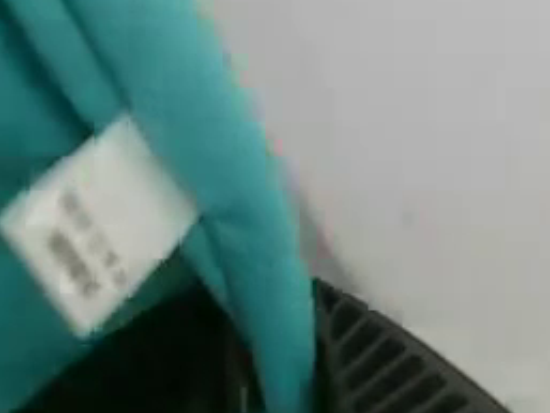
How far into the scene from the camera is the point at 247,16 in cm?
59.5

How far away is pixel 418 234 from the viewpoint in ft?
2.266

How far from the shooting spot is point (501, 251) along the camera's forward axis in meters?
0.677

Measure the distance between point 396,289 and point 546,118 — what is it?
0.688 ft

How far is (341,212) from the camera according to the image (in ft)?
2.283

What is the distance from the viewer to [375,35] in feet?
1.899

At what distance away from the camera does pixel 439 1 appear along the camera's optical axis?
1.802 ft

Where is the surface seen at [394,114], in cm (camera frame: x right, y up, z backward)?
(7.7, 5.9, -61.6)

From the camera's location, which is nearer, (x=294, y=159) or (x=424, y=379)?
(x=424, y=379)

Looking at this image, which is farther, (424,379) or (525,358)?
(525,358)

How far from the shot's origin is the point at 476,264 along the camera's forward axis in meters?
0.696

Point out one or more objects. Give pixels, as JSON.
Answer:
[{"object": "small white label", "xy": [95, 230]}]

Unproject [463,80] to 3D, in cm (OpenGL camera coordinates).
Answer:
(11.6, 7.7, -58.2)

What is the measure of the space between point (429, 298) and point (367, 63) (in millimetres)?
222

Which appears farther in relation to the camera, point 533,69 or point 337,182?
point 337,182

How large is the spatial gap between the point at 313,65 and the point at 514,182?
0.155m

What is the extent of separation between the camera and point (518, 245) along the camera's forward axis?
26.31 inches

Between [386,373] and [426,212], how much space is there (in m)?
0.570
